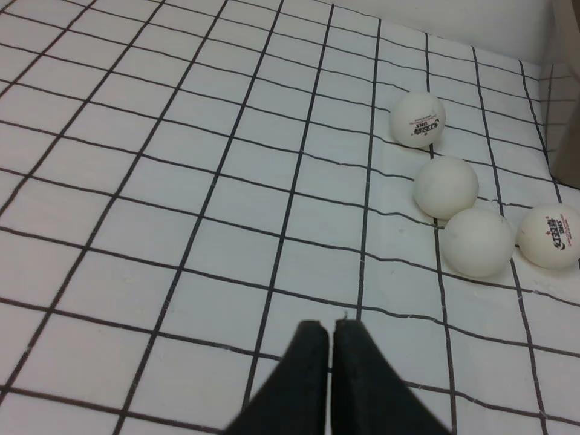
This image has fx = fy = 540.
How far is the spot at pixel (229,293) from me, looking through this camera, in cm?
26.9 cm
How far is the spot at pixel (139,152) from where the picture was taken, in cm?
32.3 cm
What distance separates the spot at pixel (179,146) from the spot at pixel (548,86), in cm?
31.8 cm
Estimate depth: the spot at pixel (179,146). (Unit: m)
0.334 m
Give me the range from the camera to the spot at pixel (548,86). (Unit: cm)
45.6 cm
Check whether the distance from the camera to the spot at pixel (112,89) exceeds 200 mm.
Yes
